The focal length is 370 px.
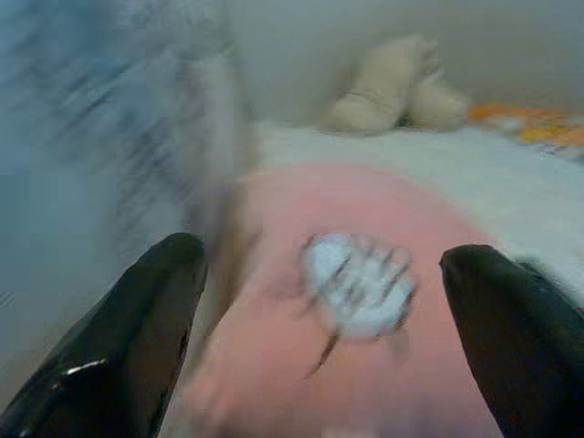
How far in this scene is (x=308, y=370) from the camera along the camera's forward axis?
204 mm

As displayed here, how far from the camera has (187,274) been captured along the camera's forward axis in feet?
0.296

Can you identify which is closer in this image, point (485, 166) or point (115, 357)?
point (115, 357)

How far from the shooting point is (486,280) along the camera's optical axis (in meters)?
0.082

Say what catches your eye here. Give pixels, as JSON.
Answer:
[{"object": "pink pillow", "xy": [365, 366]}]

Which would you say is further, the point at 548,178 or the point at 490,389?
the point at 548,178

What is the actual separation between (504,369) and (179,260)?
0.236ft

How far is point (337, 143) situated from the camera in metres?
0.985

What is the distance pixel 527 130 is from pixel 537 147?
0.525ft

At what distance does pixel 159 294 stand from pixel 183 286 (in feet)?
0.053

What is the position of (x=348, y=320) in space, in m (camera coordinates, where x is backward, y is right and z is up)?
(-0.223, 0.032, -0.060)

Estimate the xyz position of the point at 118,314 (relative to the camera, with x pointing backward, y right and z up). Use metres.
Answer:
(-0.064, -0.030, -0.016)

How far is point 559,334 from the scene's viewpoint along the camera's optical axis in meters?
0.062

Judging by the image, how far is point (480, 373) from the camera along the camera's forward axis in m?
0.085

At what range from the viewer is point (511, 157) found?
0.915 metres

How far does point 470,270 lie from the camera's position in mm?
89

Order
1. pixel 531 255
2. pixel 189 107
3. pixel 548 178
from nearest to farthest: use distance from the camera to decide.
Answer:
1. pixel 189 107
2. pixel 531 255
3. pixel 548 178

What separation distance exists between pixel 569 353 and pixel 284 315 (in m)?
0.177
